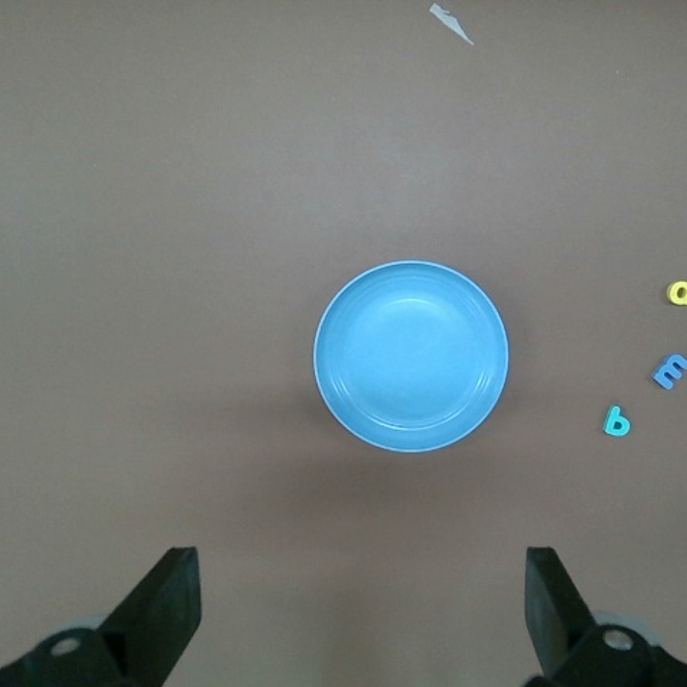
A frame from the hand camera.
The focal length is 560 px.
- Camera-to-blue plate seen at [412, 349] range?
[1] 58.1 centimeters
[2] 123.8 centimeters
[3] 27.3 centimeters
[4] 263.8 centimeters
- 1
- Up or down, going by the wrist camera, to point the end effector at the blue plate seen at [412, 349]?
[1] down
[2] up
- 2
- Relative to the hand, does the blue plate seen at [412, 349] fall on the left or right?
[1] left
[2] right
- 2
